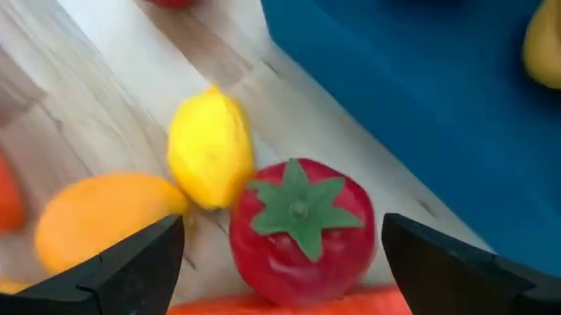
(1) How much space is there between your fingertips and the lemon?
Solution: Approximately 6.7 cm
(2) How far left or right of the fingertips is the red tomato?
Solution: Right by 0.7 cm
